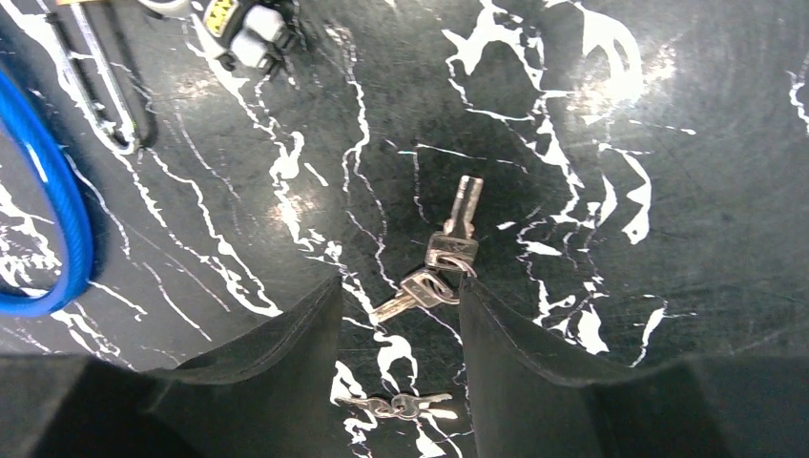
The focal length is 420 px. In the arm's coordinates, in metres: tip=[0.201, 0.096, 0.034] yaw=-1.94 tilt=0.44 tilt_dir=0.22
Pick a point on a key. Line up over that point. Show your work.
Key: at (453, 245)
Going straight down, the gripper lands at: (399, 249)
Offset right in the picture ≈ 0.023 m
Offset up in the picture ≈ 0.006 m
Picture right, in the arm's axes = (cos(yaw), sin(yaw)) = (cos(-1.94), sin(-1.94)) = (-0.361, -0.933)
Picture up, in the arm's axes = (-sin(yaw), cos(yaw)) = (0.933, -0.361)
Move = offset right · picture right + offset up · picture up = 0.023 · (-0.361, -0.933) + 0.006 · (0.933, -0.361) = (-0.003, -0.024) m
Goal = tip + move = (0.201, 0.096) + (-0.003, -0.024) = (0.198, 0.072) m
Length of the move = √((-0.003)² + (-0.024)²) = 0.024 m
Lined up already (within 0.02 m)? 0.024 ≥ 0.02, so no
